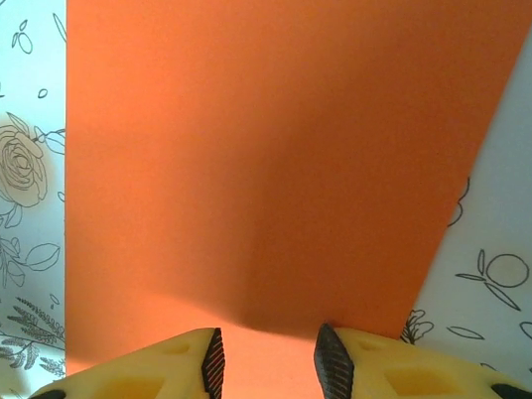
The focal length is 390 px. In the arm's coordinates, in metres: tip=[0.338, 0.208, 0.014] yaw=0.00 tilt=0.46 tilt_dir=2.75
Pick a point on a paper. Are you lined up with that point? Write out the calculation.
Paper: pixel (7, 2)
Spot straight below the gripper: (282, 335)
Error right in the picture ≈ -0.077 m
Error up in the picture ≈ 0.083 m
Picture right, in the arm's axes = (cos(yaw), sin(yaw)) = (cos(0.00), sin(0.00)) = (1.000, 0.000)
Picture up, in the arm's axes = (-sin(yaw), cos(yaw)) = (0.000, 1.000)
Move = error right × picture right + error up × picture up = -0.077 × (1.000, 0.000) + 0.083 × (0.000, 1.000) = (-0.077, 0.083) m
Goal = tip + move = (0.338, 0.208) + (-0.077, 0.083) = (0.261, 0.291) m
Distance to move = √((-0.077)² + 0.083²) = 0.113 m
Lined up (within 0.02 m)? 0.113 ≥ 0.02, so no
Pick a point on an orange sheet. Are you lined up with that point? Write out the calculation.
Orange sheet: pixel (279, 117)
Spot straight below the gripper: (282, 335)
Error right in the picture ≈ 0.000 m
Error up in the picture ≈ 0.054 m
Picture right, in the arm's axes = (cos(yaw), sin(yaw)) = (cos(0.00), sin(0.00)) = (1.000, 0.000)
Picture up, in the arm's axes = (-sin(yaw), cos(yaw)) = (0.000, 1.000)
Move = error right × picture right + error up × picture up = 0.000 × (1.000, 0.000) + 0.054 × (0.000, 1.000) = (0.000, 0.054) m
Goal = tip + move = (0.338, 0.208) + (0.000, 0.054) = (0.338, 0.262) m
Distance to move = √(0.000² + 0.054²) = 0.054 m
Lined up (within 0.02 m)? 0.054 ≥ 0.02, so no
